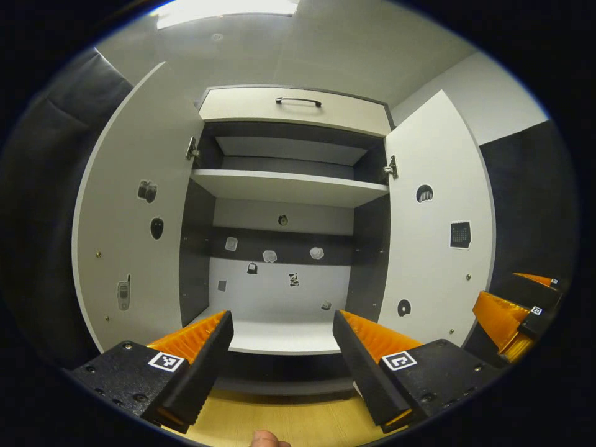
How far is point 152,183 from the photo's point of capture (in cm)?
24.0

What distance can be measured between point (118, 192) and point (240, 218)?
0.490m

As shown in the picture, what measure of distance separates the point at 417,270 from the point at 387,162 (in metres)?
0.299

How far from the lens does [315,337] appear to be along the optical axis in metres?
0.430

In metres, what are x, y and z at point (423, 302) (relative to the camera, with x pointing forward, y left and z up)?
(0.263, -0.216, -0.149)

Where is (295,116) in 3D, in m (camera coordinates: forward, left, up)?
(0.414, 0.002, 0.293)

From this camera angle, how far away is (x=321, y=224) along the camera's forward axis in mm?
667

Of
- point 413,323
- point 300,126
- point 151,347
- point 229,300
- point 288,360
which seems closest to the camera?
point 151,347

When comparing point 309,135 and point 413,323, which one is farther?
point 309,135

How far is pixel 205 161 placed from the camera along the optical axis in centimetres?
47.2

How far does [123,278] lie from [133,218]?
0.311 ft

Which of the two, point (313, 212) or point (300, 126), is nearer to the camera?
point (300, 126)

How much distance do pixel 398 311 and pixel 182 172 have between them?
0.534 m

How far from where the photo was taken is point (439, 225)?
0.875ft

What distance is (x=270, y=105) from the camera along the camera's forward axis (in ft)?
1.350

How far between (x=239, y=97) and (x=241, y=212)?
0.421 m

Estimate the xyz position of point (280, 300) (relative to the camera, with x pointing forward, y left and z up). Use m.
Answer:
(0.630, 0.057, -0.297)

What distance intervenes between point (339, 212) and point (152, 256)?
576mm

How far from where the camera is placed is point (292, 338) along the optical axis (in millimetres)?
424

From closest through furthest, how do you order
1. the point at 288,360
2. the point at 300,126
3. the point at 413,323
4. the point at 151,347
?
the point at 151,347
the point at 413,323
the point at 300,126
the point at 288,360

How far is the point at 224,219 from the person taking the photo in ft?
2.130

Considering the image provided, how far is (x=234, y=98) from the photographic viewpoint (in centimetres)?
40.6

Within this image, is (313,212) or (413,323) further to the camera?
(313,212)
